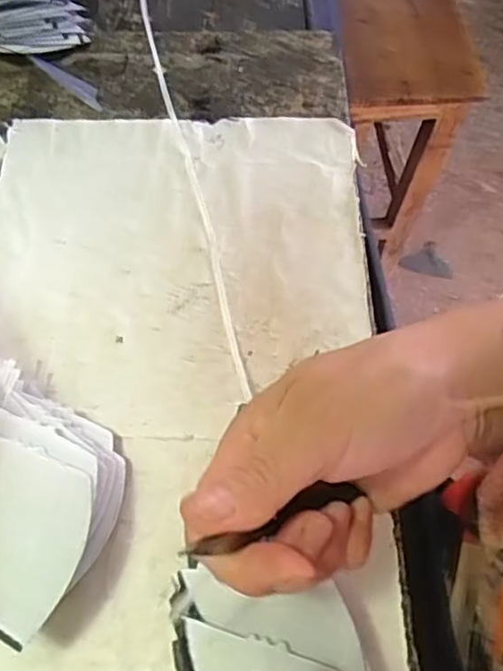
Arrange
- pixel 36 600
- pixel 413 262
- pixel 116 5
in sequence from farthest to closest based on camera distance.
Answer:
pixel 413 262 > pixel 116 5 > pixel 36 600

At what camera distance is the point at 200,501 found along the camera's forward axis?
210 millimetres

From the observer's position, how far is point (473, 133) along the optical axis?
1406 millimetres

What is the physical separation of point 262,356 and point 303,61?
0.787ft

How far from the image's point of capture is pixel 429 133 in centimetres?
86.7

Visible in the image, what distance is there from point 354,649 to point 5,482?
166 mm

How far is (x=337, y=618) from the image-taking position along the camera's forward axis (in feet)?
0.95

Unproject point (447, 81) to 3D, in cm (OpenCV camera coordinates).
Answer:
(24.6, -31.9, 78.6)

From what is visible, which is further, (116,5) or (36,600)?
(116,5)

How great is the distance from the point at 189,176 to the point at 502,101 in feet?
4.16

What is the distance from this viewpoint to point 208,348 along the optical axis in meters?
0.37

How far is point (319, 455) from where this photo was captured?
224 millimetres

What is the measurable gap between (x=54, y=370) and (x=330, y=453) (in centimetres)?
19.6

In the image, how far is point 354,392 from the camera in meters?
0.23

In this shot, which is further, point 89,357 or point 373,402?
point 89,357

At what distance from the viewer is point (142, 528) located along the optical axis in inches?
13.07

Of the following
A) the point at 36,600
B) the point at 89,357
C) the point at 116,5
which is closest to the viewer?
the point at 36,600

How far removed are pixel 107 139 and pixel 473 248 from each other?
3.349ft

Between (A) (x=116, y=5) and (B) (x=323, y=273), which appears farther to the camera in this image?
(A) (x=116, y=5)

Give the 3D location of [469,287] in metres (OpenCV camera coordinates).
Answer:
(0.419, -0.096, 1.254)

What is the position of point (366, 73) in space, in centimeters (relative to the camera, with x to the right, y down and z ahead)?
(14.4, -32.7, 77.5)

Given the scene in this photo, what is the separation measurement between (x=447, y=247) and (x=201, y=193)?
0.98m

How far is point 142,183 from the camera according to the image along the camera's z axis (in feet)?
1.36
